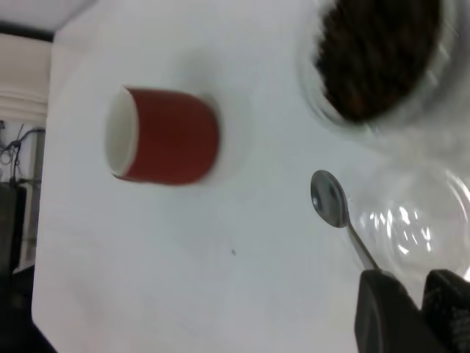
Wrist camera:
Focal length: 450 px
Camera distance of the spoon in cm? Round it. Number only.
20
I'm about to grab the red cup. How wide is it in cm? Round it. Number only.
11
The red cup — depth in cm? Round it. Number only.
39
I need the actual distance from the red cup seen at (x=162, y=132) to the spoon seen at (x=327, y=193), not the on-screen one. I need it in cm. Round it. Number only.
22
